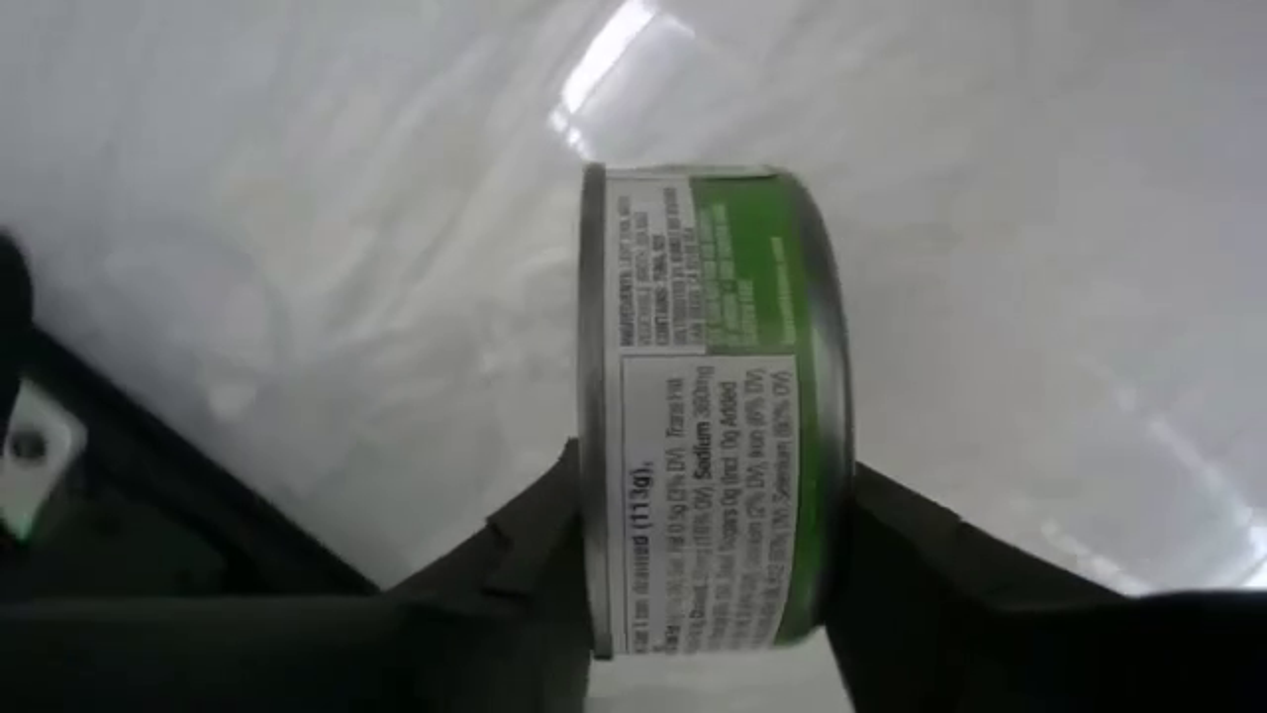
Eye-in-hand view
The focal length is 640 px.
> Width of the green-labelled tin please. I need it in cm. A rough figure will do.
approx. 3 centimeters
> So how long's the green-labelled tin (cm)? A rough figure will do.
approx. 7 centimeters
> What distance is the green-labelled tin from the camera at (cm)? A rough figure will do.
approx. 8 centimeters
